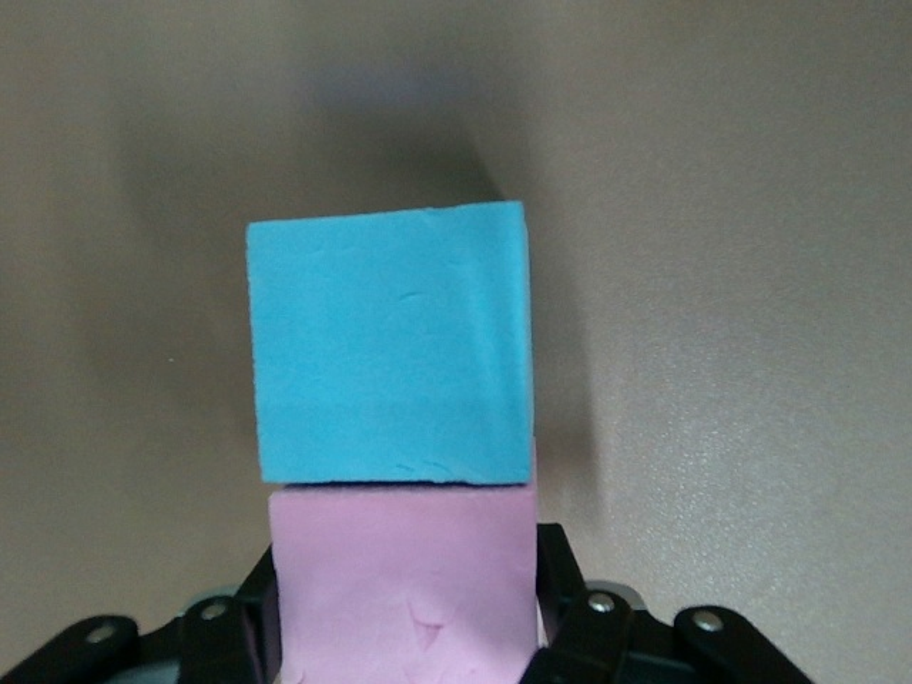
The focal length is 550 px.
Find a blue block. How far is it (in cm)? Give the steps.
Pixel: (391, 317)
Endpoints: (254, 352), (529, 342)
Apparent size = sqrt((529 - 254)**2 + (352 - 342)**2) = 275 px
Physical size ~ 5.9 cm
Distance = focal length * physical size / apparent size = 550 * 5.9 / 275 = 11.8 cm
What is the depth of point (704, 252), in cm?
16.3
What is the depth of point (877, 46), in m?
0.154
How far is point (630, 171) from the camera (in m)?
0.165
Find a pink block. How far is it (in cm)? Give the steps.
Pixel: (406, 583)
Endpoints: (280, 584), (533, 584)
Apparent size = 533 - 280 = 253 px
Physical size ~ 5.7 cm
Distance = focal length * physical size / apparent size = 550 * 5.7 / 253 = 12.4 cm
